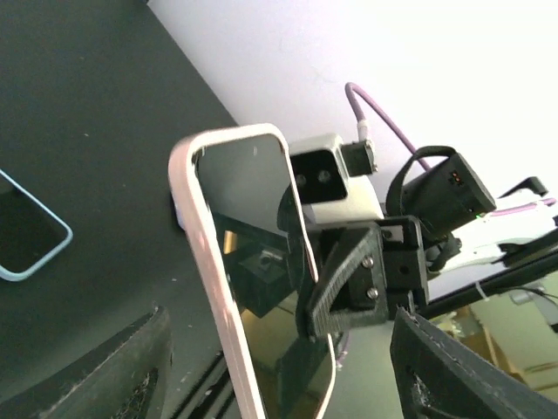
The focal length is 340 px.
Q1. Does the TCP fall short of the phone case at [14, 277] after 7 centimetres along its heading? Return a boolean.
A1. true

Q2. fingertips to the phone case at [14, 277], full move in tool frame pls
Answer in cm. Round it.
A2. 24 centimetres to the left, 11 centimetres down, 17 centimetres forward

